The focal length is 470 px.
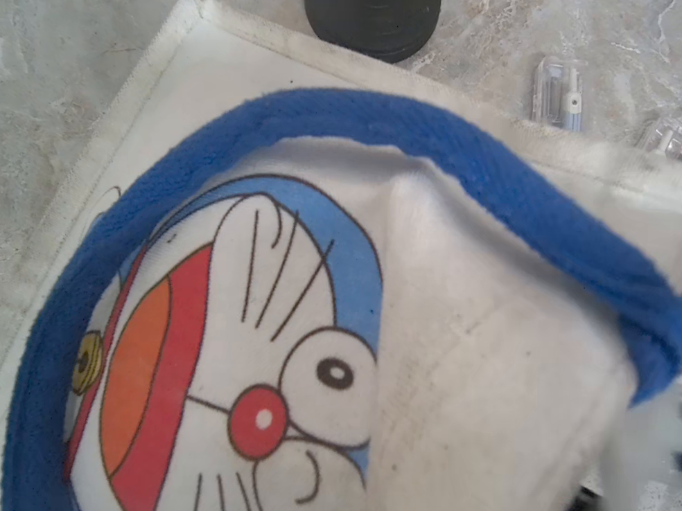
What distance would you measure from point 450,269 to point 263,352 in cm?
5.3

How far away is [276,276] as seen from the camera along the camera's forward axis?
130mm

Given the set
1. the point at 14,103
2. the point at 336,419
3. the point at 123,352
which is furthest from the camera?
the point at 14,103

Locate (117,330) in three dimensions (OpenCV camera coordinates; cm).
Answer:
(-6.6, 2.1, 14.1)

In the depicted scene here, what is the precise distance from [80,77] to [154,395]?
12.94 inches

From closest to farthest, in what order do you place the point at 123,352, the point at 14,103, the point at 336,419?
the point at 336,419, the point at 123,352, the point at 14,103

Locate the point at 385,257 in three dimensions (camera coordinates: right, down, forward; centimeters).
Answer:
(1.1, 0.1, 11.9)

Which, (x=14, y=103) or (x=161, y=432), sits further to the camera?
(x=14, y=103)

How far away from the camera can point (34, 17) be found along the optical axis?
386 millimetres

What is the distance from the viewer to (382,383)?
0.333 feet

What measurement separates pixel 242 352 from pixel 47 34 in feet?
1.22

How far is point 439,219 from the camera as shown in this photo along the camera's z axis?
0.11 m

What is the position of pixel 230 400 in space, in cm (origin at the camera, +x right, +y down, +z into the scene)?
(-2.9, 3.6, 12.2)

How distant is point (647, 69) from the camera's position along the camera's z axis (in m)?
0.39

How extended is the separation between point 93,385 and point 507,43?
1.267 feet

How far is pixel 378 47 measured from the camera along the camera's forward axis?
375 mm

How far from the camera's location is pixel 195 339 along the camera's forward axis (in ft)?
0.43

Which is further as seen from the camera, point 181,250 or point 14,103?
point 14,103

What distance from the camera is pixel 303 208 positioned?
0.14 metres

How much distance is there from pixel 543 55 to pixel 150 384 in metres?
0.39

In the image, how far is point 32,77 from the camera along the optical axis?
1.230 ft

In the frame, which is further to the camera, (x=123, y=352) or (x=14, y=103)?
(x=14, y=103)

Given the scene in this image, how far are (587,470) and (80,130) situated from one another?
39.1cm
